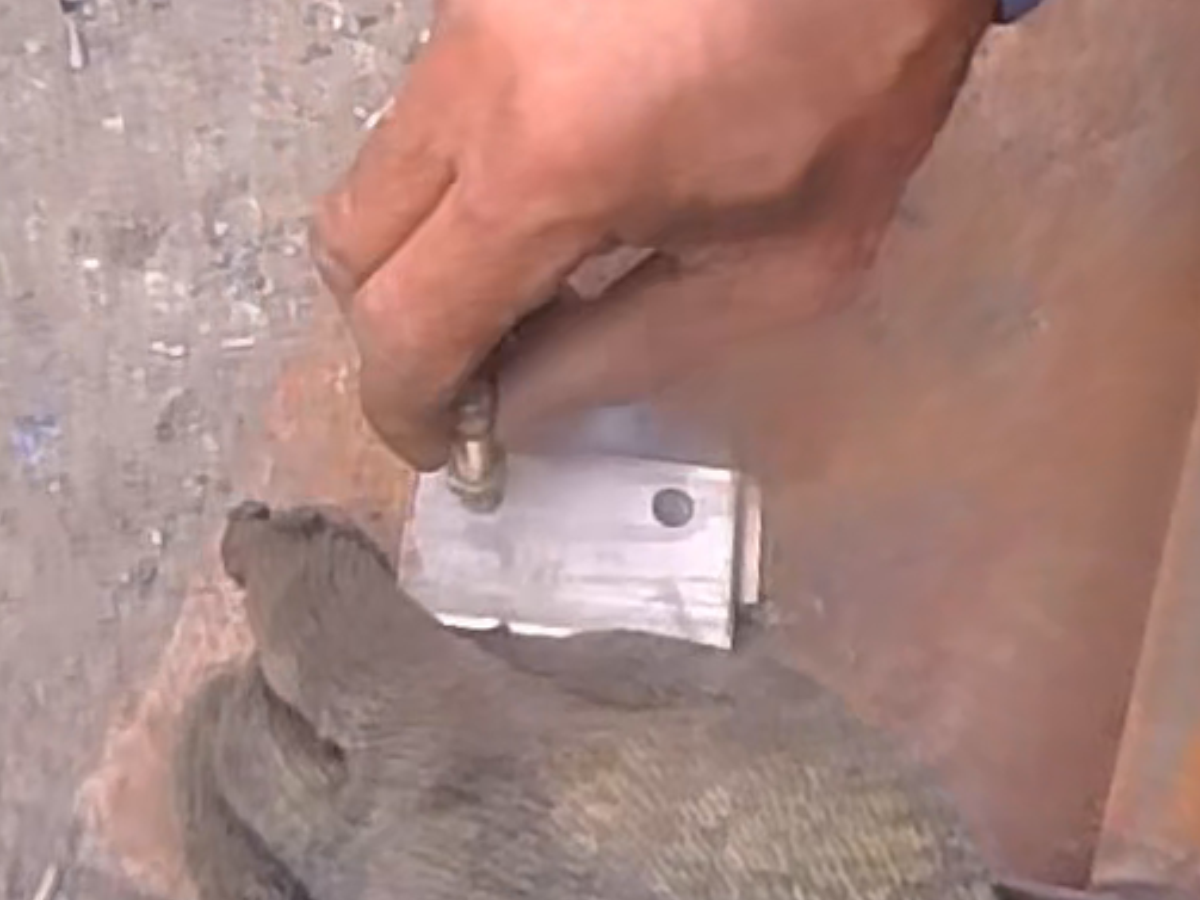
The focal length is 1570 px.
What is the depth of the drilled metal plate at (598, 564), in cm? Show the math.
Opposite edges: (405, 534), (745, 557)
True span ≈ 6.9 cm
Apparent span = √((745 - 405)² + (557 - 534)²) = 341 px
Distance = focal length · true span / apparent span = 1570 · 6.9 / 341 = 31.8 cm
